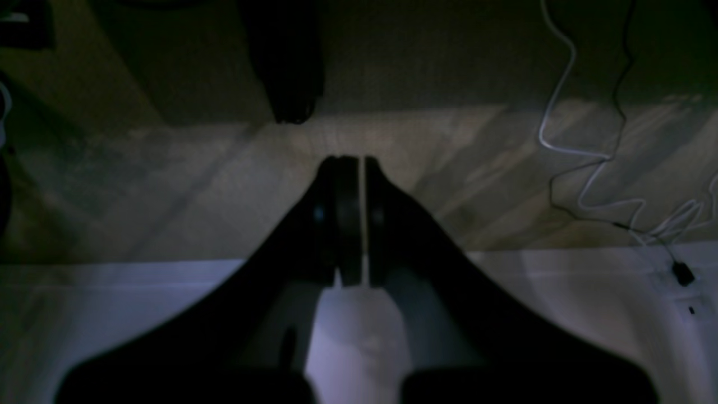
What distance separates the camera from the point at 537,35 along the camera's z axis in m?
0.571

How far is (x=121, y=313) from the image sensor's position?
3.617 feet

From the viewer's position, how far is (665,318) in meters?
1.082

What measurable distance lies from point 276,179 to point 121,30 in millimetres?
433

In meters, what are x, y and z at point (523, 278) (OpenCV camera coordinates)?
(0.610, 0.284, 1.144)

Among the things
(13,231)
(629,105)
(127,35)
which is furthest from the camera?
(13,231)

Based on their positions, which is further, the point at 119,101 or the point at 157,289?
the point at 157,289

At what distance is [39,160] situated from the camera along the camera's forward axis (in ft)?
2.489

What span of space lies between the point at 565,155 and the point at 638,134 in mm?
169

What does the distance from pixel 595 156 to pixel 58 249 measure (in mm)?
1718

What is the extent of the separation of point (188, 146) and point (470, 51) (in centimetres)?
66.3

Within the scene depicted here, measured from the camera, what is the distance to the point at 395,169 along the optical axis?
82.2 centimetres

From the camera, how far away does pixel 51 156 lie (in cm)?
75.0

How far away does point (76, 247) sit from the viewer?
1049 mm

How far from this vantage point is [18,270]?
3.765ft

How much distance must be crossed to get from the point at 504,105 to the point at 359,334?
0.821 metres

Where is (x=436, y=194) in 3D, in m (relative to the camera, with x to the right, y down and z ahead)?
(0.225, -0.024, 0.903)

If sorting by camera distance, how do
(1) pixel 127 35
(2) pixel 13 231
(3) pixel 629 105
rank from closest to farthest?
(1) pixel 127 35, (3) pixel 629 105, (2) pixel 13 231

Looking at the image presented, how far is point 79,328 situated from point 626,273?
2014mm

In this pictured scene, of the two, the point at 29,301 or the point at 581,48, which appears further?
the point at 29,301

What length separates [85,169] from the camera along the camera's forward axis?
786 millimetres

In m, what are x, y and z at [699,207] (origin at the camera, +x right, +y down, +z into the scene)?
(1.124, 0.018, 0.998)

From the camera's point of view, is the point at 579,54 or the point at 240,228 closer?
the point at 579,54
